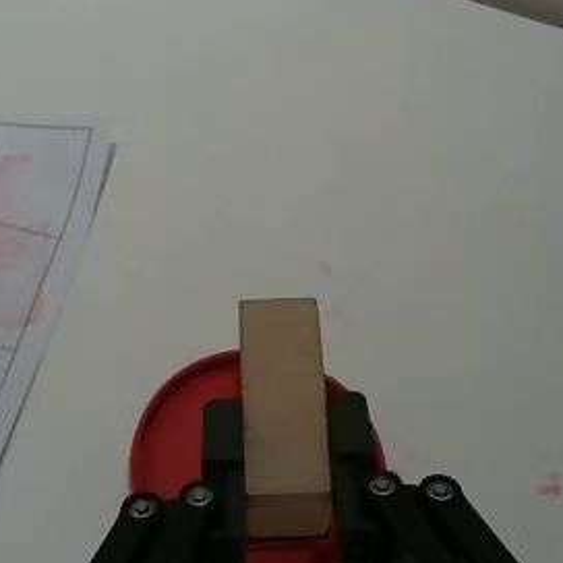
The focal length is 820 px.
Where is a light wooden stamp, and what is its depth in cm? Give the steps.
Location: (284, 408)
Edge pixels: (279, 298), (290, 538)
Size in the image = √((290 - 279)² + (538 - 298)²) = 240 px
Real size ≈ 5.0 cm
Depth = focal length × real size / size in the image = 820 × 5.0 / 240 = 17.1 cm
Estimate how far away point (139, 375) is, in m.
0.22
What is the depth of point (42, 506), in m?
0.20
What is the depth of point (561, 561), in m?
0.21
